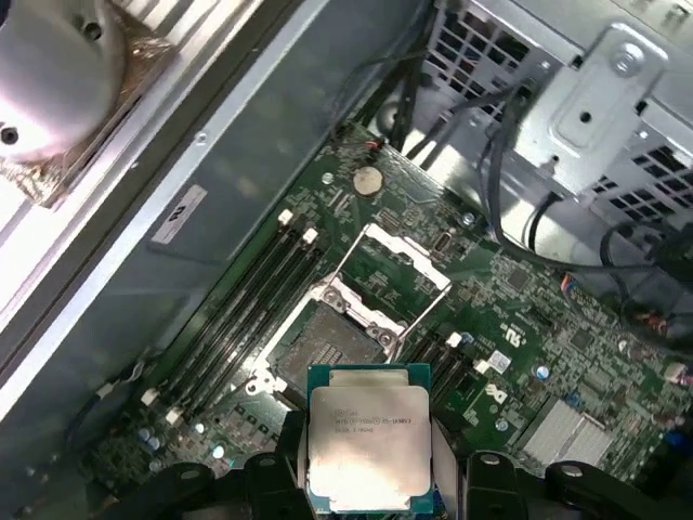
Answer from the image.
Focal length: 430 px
The cpu cover at pixel (409, 258) has a depth from the camera of 294 millimeters.
The spot at pixel (104, 373) has a depth from the camera of 240 millimeters.
The spot at pixel (174, 168) has a depth from the camera of 150 millimeters.
The spot at pixel (252, 478) has a depth from the camera of 103 millimeters.
The spot at pixel (467, 475) has a depth from the camera of 106 millimeters.
